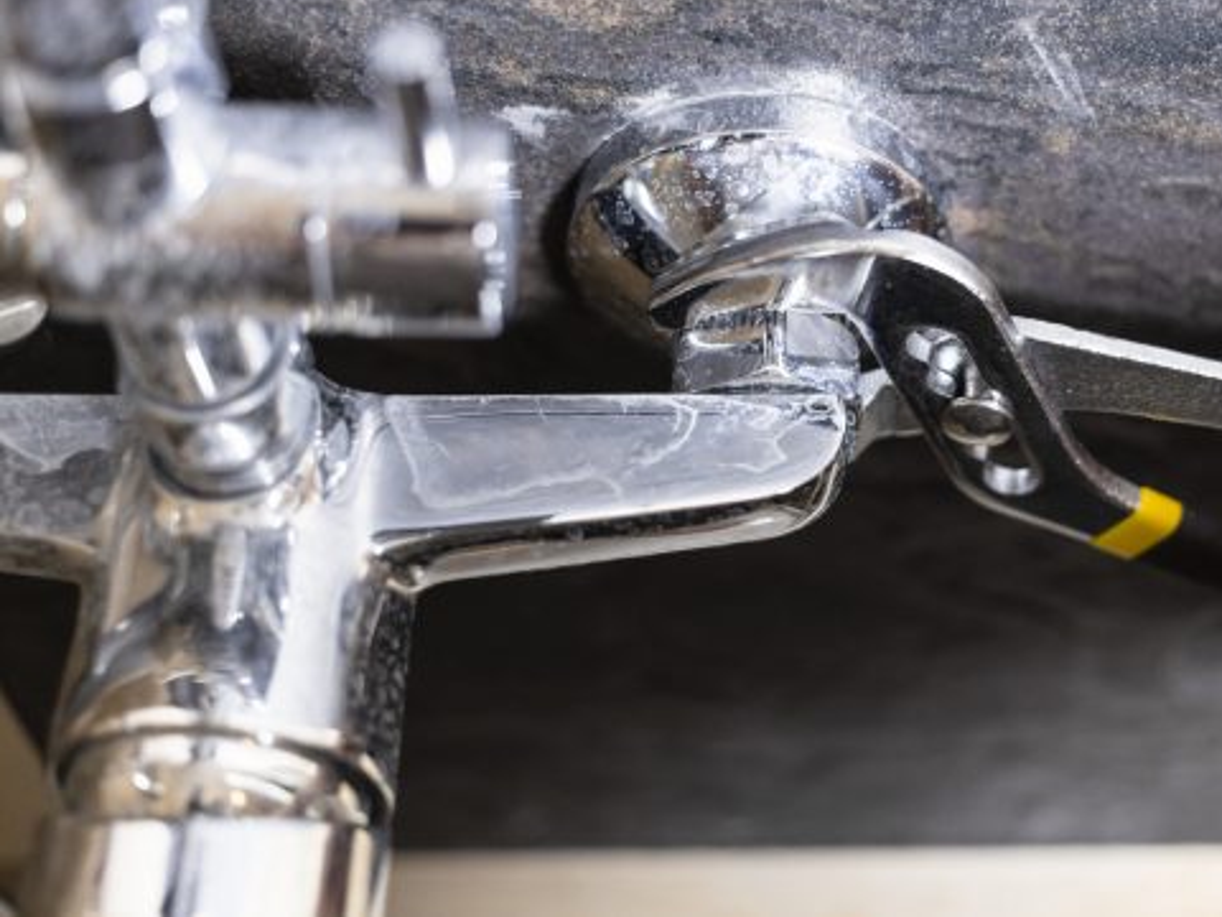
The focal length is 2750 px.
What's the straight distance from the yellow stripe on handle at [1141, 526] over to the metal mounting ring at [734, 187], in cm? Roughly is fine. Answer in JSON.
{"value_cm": 10}
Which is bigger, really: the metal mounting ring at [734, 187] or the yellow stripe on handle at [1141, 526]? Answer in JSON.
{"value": "metal mounting ring"}
